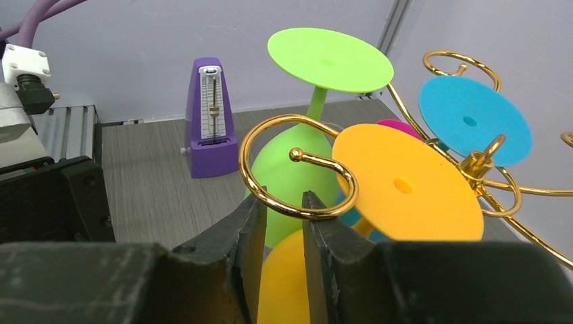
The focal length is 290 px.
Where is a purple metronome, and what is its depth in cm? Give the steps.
Location: (211, 145)
Endpoints: (193, 64), (215, 176)
Size in pixels = sqrt((215 - 193)**2 + (176 - 64)**2) = 114 px
True size ~ 20.0 cm
Depth = focal length * true size / size in pixels = 290 * 20.0 / 114 = 50.9 cm
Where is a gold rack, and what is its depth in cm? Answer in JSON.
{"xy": [476, 165], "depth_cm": 15.6}
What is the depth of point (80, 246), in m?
0.034
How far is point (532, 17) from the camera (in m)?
0.505
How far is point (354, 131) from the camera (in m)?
0.141
